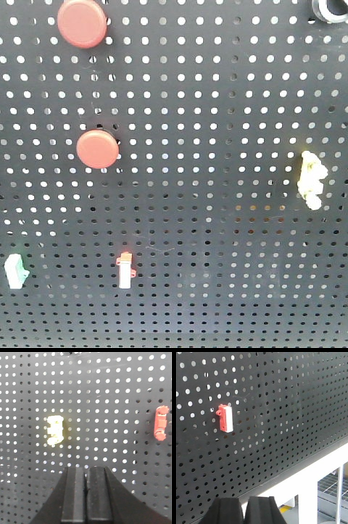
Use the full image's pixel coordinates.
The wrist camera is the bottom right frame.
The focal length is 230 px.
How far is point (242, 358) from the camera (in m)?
0.339
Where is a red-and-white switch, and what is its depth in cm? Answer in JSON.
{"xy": [226, 417], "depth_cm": 32.8}
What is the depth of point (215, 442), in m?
0.346
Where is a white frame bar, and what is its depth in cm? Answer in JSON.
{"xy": [333, 457], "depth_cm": 56.3}
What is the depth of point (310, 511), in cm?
56.2
